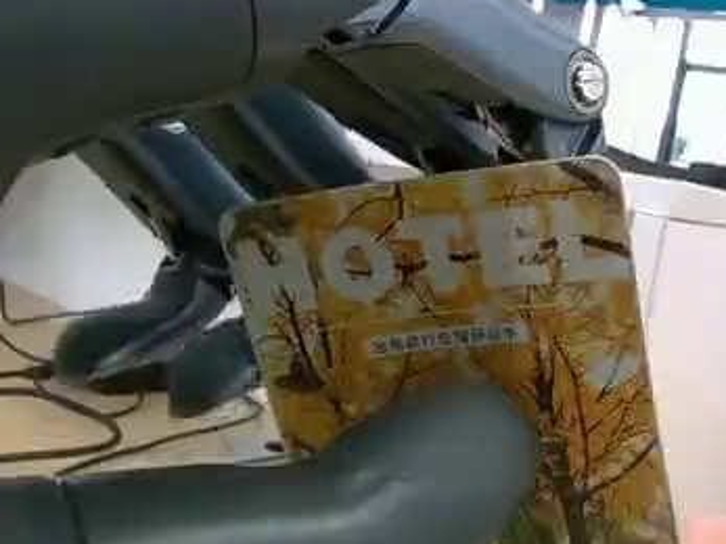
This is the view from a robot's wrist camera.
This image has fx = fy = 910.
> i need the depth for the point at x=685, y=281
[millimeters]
About 393 millimeters from the camera.
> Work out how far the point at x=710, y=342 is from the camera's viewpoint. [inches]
16.8 inches or so.
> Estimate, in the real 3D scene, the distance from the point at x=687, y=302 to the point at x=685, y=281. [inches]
Best guess: 0.5 inches.
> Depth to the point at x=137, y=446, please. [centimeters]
Depth: 68.3 centimeters.
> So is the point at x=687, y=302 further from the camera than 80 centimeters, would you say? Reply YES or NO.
NO
